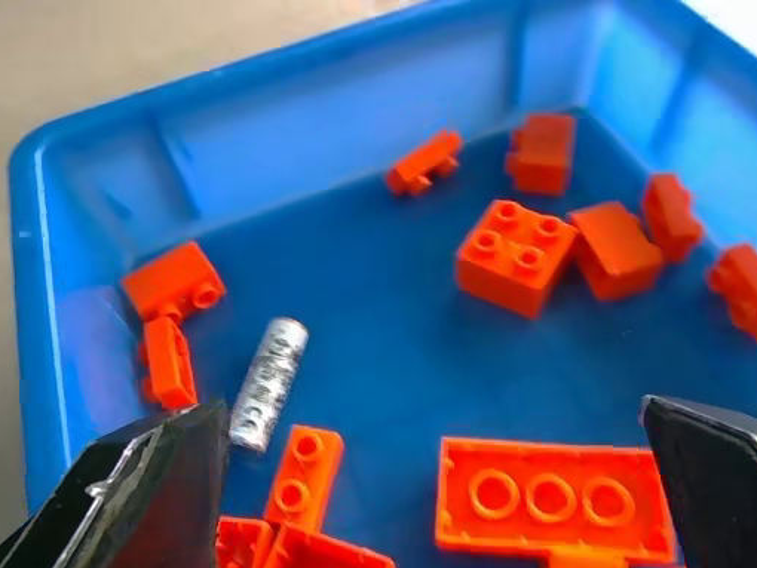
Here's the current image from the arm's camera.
**I want to know how far the silver battery is from the camera. No need to be exact.**
181 mm

**How broad is the silver battery? No need to be exact.**
14 mm

